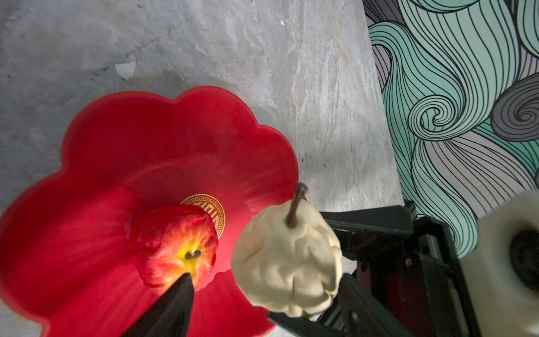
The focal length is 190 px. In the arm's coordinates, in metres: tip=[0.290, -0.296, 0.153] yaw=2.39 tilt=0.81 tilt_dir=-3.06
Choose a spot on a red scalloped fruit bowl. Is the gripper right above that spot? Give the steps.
Red scalloped fruit bowl: pixel (152, 152)
Spot straight below the gripper: (263, 277)
Offset right in the image ≈ -0.044 m
Offset up in the image ≈ 0.076 m
Image right, in the arm's axes = (cos(yaw), sin(yaw)) = (cos(2.39), sin(2.39)) = (-0.731, 0.683)
Image up, in the arm's axes = (-sin(yaw), cos(yaw)) = (-0.683, -0.731)
Move = offset right · image right + offset up · image up = -0.044 · (-0.731, 0.683) + 0.076 · (-0.683, -0.731) = (-0.020, -0.086) m
Goal = tip + move = (0.290, -0.296) + (-0.020, -0.086) = (0.270, -0.382) m
Length of the move = √((-0.020)² + (-0.086)²) = 0.088 m
Lined up (within 0.02 m)? 0.088 ≥ 0.02, so no
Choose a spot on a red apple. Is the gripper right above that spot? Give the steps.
Red apple: pixel (173, 235)
Spot straight below the gripper: (263, 277)
Offset right in the image ≈ -0.030 m
Offset up in the image ≈ 0.010 m
Image right, in the arm's axes = (cos(yaw), sin(yaw)) = (cos(2.39), sin(2.39)) = (-0.731, 0.683)
Image up, in the arm's axes = (-sin(yaw), cos(yaw)) = (-0.683, -0.731)
Move = offset right · image right + offset up · image up = -0.030 · (-0.731, 0.683) + 0.010 · (-0.683, -0.731) = (0.015, -0.028) m
Goal = tip + move = (0.290, -0.296) + (0.015, -0.028) = (0.305, -0.324) m
Length of the move = √(0.015² + (-0.028)²) = 0.032 m
Lined up (within 0.02 m)? 0.032 ≥ 0.02, so no
